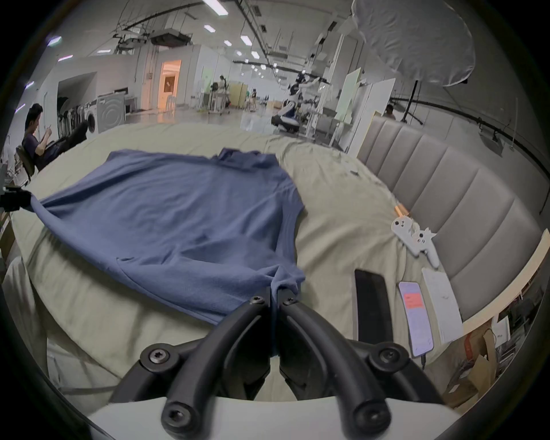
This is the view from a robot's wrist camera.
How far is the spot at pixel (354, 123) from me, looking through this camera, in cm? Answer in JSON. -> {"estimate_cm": 287.7}
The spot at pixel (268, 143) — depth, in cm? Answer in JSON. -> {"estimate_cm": 73.9}
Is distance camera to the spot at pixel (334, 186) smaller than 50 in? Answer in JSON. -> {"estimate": true}
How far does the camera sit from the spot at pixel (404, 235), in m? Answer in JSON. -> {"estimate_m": 0.366}
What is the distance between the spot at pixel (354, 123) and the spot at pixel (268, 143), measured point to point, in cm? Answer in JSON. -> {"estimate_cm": 327.1}
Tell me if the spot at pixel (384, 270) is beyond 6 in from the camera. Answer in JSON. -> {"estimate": true}
